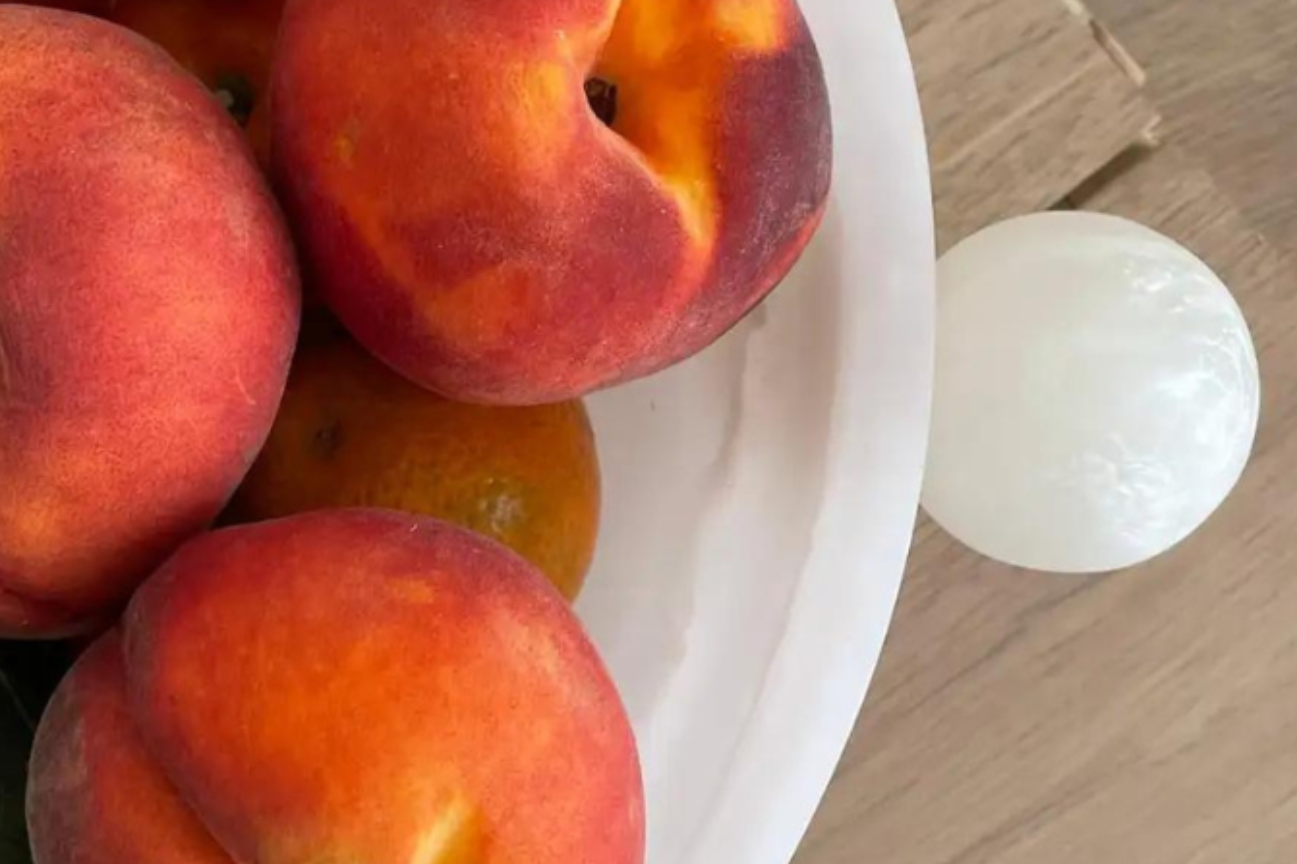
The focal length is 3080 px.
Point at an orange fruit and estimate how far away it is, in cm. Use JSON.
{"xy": [430, 459], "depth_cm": 37.8}
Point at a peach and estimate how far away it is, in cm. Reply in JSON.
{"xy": [341, 832], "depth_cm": 32.7}
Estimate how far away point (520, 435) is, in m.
0.38
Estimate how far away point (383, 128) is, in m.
0.34
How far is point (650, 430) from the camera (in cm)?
42.0
